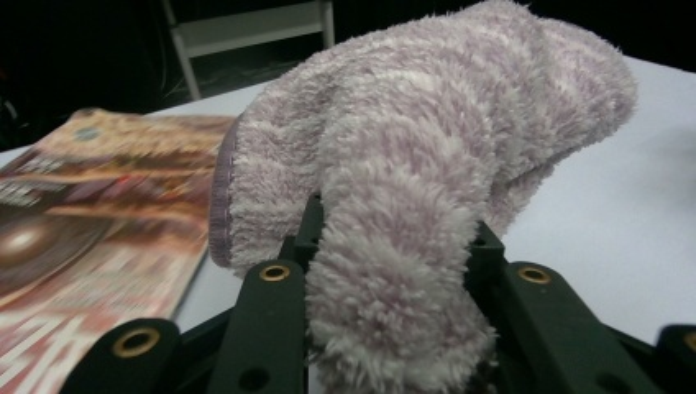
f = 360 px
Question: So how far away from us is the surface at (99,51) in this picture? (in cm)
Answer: about 132.9 centimetres

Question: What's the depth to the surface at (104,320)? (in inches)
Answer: about 7.1 inches

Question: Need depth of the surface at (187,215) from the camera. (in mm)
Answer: about 237 millimetres

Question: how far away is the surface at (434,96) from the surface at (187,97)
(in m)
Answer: about 1.846 metres

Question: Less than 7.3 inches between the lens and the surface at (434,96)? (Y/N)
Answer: Y

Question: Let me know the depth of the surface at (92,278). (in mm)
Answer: about 201 millimetres

